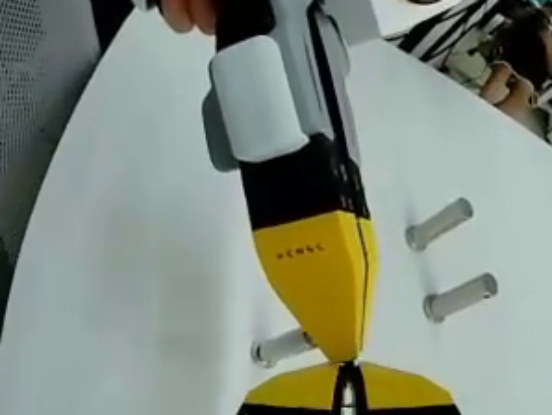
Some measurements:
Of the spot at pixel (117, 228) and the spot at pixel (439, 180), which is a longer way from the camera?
The spot at pixel (439, 180)
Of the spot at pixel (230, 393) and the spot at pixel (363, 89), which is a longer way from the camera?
The spot at pixel (363, 89)
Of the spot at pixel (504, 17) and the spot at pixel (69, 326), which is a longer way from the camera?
The spot at pixel (504, 17)
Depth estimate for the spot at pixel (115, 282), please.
21.5 centimetres
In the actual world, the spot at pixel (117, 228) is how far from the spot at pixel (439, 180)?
33.2 centimetres
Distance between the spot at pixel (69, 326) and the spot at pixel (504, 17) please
246.9 centimetres
